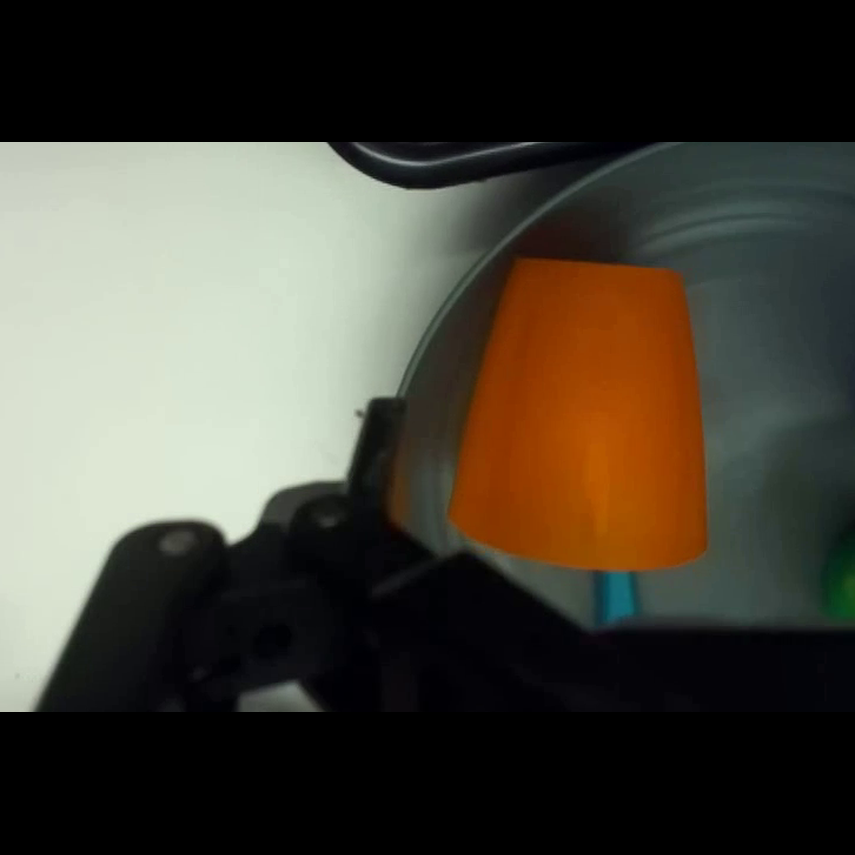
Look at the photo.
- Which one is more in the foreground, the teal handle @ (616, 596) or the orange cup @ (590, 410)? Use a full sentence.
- Weighing the teal handle @ (616, 596) against the orange cup @ (590, 410) for camera distance, the nearer is the orange cup.
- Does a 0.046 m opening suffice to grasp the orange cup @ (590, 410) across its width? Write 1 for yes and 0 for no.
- 0
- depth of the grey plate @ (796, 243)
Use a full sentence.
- The distance between the lens and the grey plate @ (796, 243) is 0.279 m.
